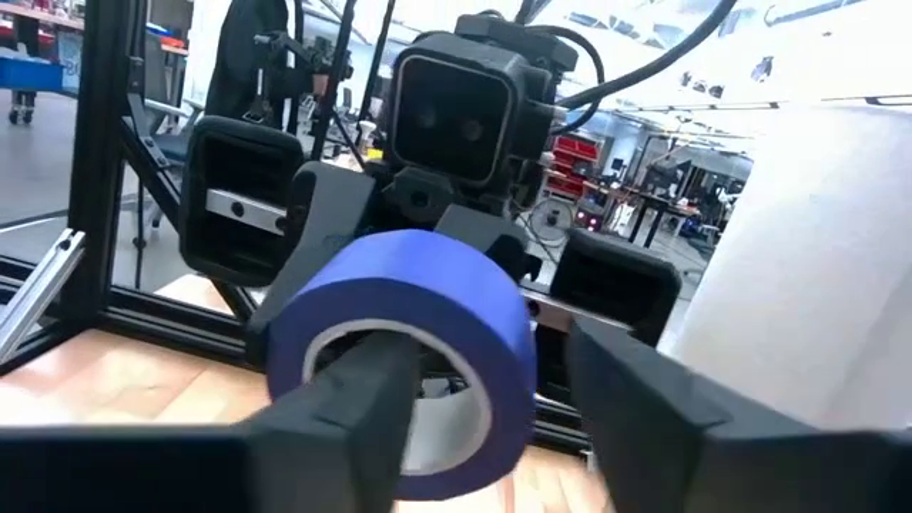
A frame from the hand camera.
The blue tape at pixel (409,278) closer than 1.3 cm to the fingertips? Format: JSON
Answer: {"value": false}
